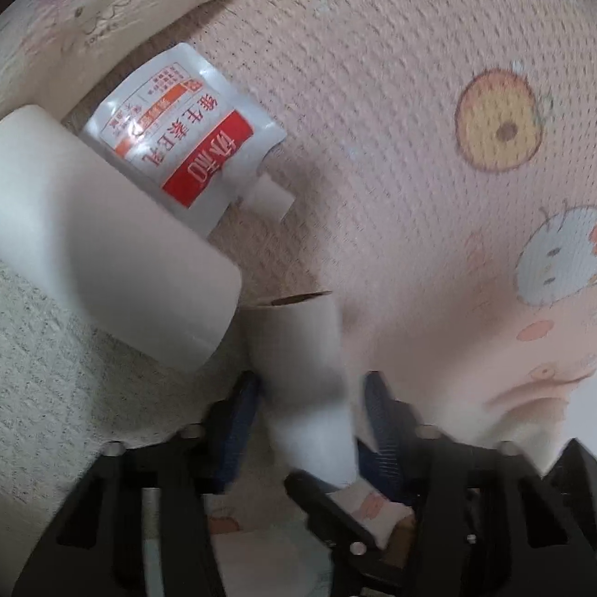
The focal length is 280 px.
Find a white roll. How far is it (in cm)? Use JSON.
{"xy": [293, 336], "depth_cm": 11.0}
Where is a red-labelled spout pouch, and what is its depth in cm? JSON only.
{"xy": [176, 127], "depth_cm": 8.3}
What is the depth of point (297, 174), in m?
0.124
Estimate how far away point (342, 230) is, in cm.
15.0
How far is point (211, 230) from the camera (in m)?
0.112
